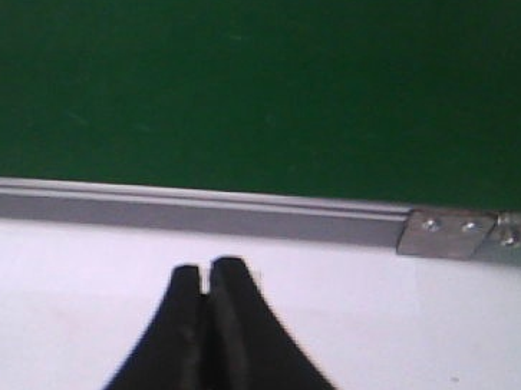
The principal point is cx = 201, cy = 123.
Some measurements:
the fingertips are the origin. camera axes are x right, y down, z forward. where is the bolted metal end bracket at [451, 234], in cm? Answer: [10.6, 1.6, 19.4]
